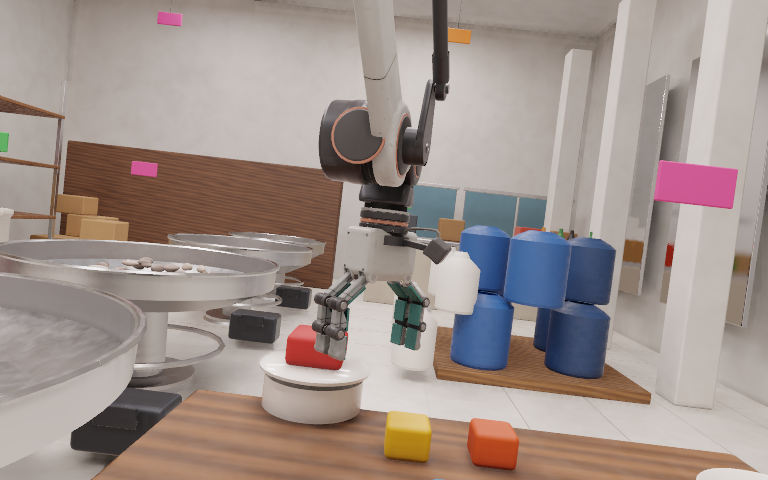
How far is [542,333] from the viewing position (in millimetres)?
4745

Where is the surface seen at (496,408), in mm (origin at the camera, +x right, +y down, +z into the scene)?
(736, 1102, 3312)

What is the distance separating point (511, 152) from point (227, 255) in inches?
249.12

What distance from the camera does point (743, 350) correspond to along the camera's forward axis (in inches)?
173.52

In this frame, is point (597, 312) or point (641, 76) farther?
point (641, 76)

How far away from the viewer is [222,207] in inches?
300.83

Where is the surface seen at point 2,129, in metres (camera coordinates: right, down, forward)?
(-5.776, -1.673, 7.665)

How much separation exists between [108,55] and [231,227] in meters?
4.202

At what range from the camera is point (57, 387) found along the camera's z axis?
957 mm

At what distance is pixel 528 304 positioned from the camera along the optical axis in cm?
374.7

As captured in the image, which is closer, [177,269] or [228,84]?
[177,269]

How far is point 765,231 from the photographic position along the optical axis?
14.141 ft

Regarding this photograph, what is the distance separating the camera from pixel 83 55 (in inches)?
352.37

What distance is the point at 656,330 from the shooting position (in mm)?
5839

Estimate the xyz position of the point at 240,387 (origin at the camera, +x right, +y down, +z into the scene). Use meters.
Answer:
(-0.895, 0.920, 3.157)

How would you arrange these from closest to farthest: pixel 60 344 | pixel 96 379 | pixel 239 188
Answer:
pixel 96 379 → pixel 60 344 → pixel 239 188

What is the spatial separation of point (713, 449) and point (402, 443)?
3.225m

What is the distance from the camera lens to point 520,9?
315.36 inches

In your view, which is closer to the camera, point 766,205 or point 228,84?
point 766,205

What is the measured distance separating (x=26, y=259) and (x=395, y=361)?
2.336 meters

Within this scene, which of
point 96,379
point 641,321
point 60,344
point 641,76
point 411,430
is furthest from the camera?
point 641,321

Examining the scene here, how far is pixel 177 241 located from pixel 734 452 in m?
4.360

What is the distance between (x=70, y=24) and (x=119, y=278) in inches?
345.10
